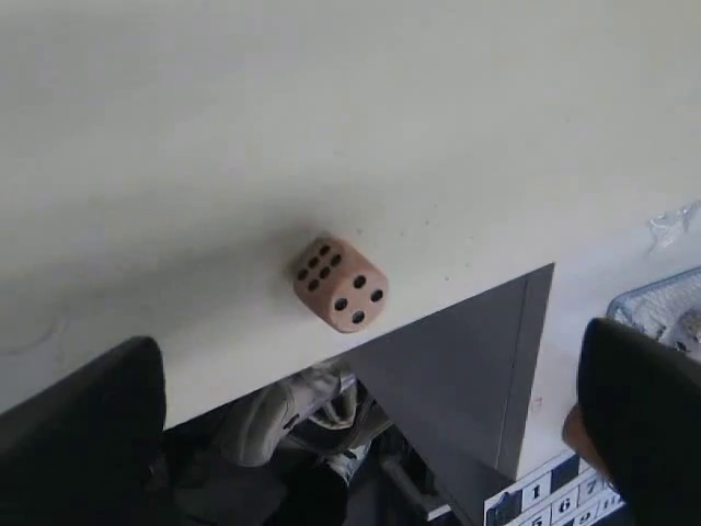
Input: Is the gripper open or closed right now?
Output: It's open.
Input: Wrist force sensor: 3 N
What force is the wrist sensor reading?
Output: The wrist force sensor reads 3 N.
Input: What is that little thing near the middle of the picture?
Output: It's a small tan die with black dots.
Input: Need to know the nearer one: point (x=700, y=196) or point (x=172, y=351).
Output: point (x=172, y=351)
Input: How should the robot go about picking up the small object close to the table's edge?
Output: Grip it gently, without nudging it off.
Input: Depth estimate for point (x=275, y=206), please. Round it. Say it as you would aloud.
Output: twenty-one centimetres
